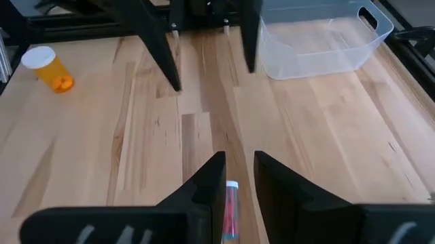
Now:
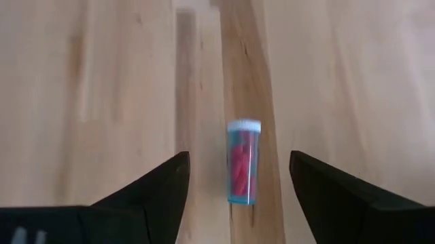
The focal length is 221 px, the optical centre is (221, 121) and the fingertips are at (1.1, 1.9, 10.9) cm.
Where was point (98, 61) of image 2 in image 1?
[131, 151]
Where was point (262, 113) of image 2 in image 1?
[239, 176]
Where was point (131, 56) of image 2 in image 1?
[152, 146]
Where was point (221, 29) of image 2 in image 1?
[211, 124]
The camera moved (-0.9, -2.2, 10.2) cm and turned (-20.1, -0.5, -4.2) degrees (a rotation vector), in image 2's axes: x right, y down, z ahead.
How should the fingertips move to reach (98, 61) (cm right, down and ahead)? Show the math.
Match in image 1: (131, 151)
Lens distortion: small
Corrected for the turn = (131, 151) rotated by (20.1, 0.5, 4.2) degrees = (132, 66)
Parallax in x = 132 - 98 = 34 px
Pixels from centre = 132 - 221 = -89 px
Depth = (focal length * move right - pixels from centre * move ahead) / parallax = (221 * (-0.9) - (-89) * 10.2) / 34 = (-198.9 - (-907.8)) / 34 = 708.9 / 34 = 20.8 cm
Right of the camera ≈ -11.7 cm
Down from the camera ≈ -5.8 cm
From the fingertips = (right, down, depth) - fingertips = (-11.7, -5.8, 20.8) - (1.1, 1.9, 10.9) = (-12.8, -7.7, 9.9) cm
If I closed now, would that point be between the fingertips? no
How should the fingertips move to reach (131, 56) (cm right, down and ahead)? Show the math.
Match in image 1: (152, 146)
Lens distortion: small
Corrected for the turn = (152, 146) rotated by (20.1, 0.5, 4.2) degrees = (154, 62)
Parallax in x = 154 - 131 = 23 px
Pixels from centre = 154 - 221 = -67 px
Depth = (focal length * move right - pixels from centre * move ahead) / parallax = (221 * (-0.9) - (-67) * 10.2) / 23 = (-198.9 - (-683.4)) / 23 = 484.5 / 23 = 21.1 cm
Right of the camera ≈ -8.7 cm
Down from the camera ≈ -6.2 cm
From the fingertips = (right, down, depth) - fingertips = (-8.7, -6.2, 21.1) - (1.1, 1.9, 10.9) = (-9.8, -8.1, 10.2) cm
If I closed now, would that point be between the fingertips? no
